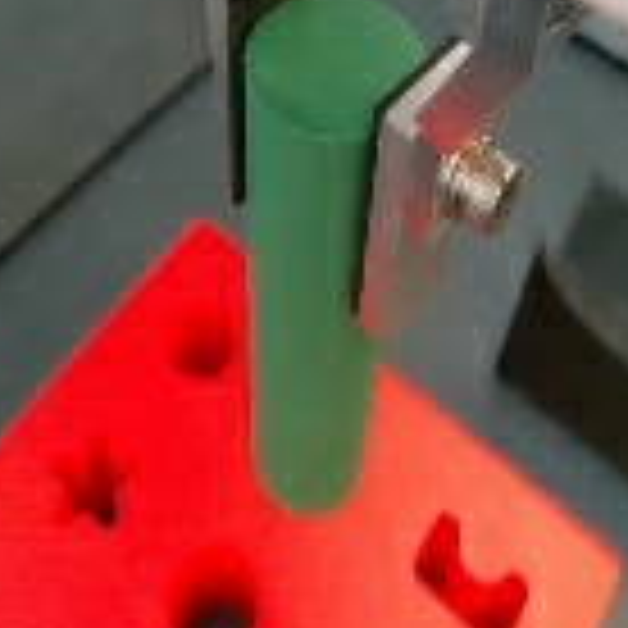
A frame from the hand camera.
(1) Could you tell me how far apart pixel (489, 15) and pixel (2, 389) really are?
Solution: about 322 millimeters
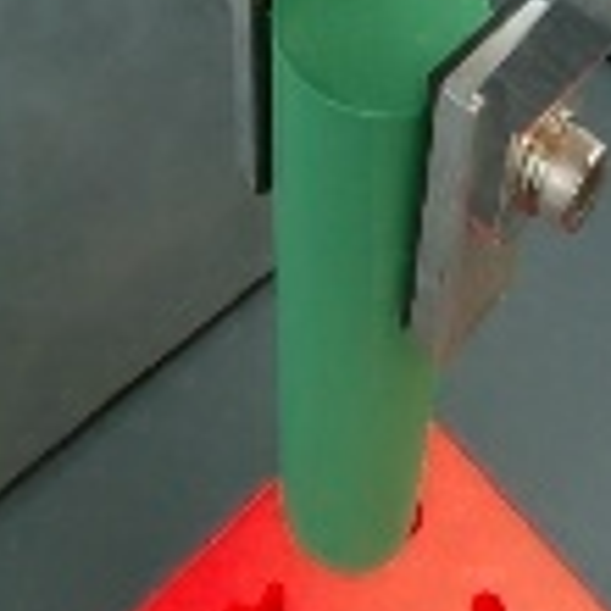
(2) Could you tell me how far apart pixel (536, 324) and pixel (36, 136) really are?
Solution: about 287 millimeters
